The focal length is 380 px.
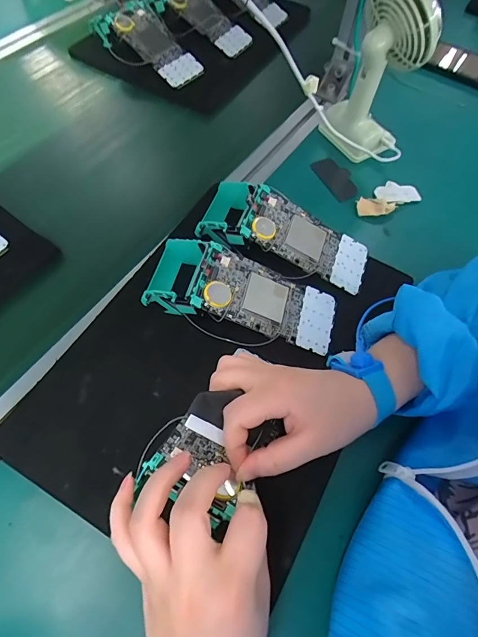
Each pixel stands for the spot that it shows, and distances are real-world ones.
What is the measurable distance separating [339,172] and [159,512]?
430 mm

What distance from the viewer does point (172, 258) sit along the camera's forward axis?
0.378 metres

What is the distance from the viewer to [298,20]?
60.7 cm

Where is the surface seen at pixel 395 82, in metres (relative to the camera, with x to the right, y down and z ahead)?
(0.234, -0.352, 0.569)

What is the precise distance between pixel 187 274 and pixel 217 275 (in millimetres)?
60

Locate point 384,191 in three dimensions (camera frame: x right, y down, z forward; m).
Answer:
(0.173, -0.150, 0.453)

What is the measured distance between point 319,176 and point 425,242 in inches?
16.91

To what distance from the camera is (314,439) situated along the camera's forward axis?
0.254 m

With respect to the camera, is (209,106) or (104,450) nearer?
(104,450)

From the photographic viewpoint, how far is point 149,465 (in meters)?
0.259

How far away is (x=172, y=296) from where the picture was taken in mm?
333

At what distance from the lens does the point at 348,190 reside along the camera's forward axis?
466mm

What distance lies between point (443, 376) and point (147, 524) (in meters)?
0.221

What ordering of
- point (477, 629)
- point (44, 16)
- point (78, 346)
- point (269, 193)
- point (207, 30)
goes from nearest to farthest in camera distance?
point (477, 629) → point (78, 346) → point (269, 193) → point (207, 30) → point (44, 16)

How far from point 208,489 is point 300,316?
0.191 metres

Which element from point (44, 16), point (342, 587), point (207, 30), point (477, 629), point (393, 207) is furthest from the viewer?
point (44, 16)

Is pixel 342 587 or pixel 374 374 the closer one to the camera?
pixel 342 587

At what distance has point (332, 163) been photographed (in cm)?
48.2

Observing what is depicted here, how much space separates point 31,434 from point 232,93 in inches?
21.98

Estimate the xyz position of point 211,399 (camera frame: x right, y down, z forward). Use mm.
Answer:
(-19, 56, 264)

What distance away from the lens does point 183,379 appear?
33.7cm

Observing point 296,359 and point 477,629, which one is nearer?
point 477,629

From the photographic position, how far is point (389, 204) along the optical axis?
453 millimetres
